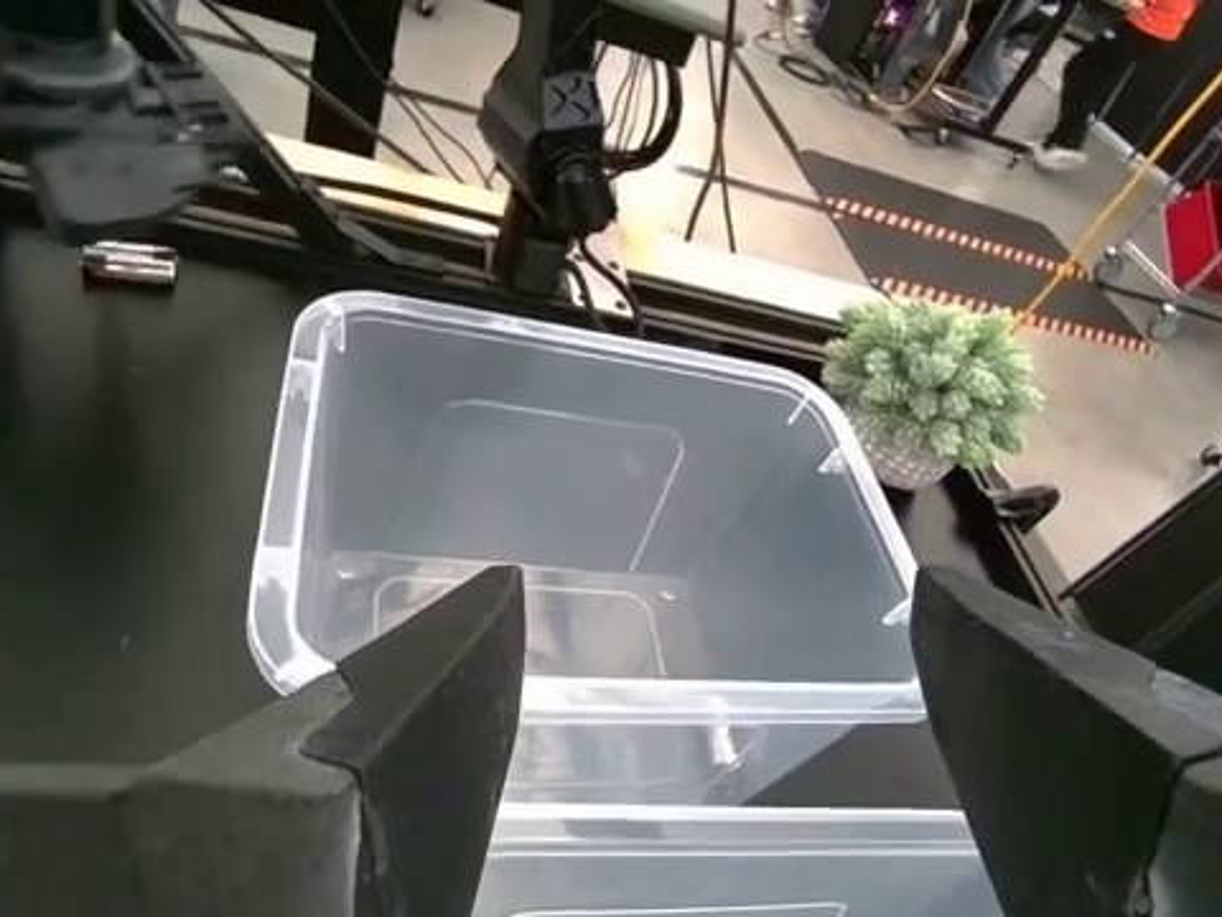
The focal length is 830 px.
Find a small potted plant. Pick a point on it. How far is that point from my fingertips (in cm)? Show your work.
Where the fingertips would meet: at (714, 604), depth ≈ 10.9 cm
Small potted plant: at (933, 383), depth ≈ 55.6 cm
Ahead = object depth − fingertip depth = 55.6 − 10.9 = 44.7 cm
Right of the fingertips ≈ 19.1 cm
Down from the fingertips ≈ -7.3 cm
Straight-line distance = √(ahead² + right² + down²) = √(44.7² + 19.1² + (-7.3)²) = 49.2 cm
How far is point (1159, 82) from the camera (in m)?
4.404
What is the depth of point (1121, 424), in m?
2.844
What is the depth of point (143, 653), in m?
0.360
